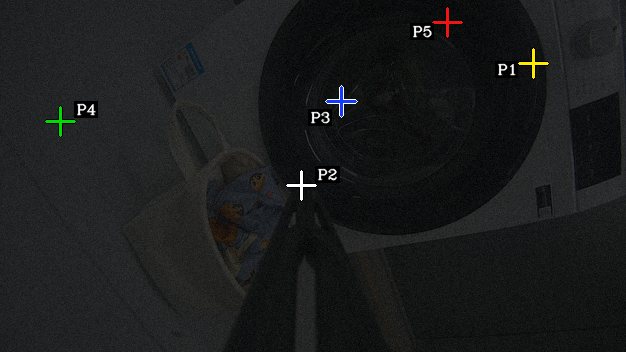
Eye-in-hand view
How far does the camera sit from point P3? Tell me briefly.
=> Somewhere near 53.1 centimeters.
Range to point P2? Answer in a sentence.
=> I'd say 55.0 centimeters.
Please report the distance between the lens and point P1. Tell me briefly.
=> About 38.9 centimeters from the camera.
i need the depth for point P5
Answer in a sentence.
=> I'd say 41.6 centimeters.
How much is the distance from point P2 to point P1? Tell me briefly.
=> Around 48.2 centimeters, point to point.
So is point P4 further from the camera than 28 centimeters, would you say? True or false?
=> True.
